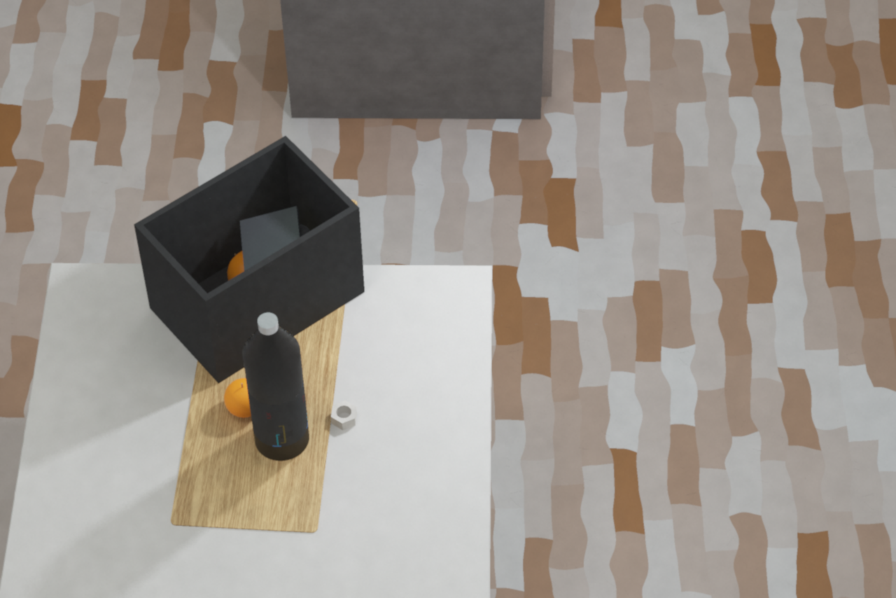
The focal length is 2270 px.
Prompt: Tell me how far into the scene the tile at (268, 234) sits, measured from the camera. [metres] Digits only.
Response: 3.71

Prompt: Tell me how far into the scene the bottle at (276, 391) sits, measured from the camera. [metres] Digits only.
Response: 3.45

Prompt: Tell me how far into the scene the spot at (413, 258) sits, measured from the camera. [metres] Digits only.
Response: 4.78

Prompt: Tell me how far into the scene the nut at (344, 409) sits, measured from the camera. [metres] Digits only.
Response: 3.65

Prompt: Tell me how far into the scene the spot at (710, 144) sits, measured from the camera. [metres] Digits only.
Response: 4.97

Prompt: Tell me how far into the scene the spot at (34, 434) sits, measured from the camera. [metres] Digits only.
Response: 3.64

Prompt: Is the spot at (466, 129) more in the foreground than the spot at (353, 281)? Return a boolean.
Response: False

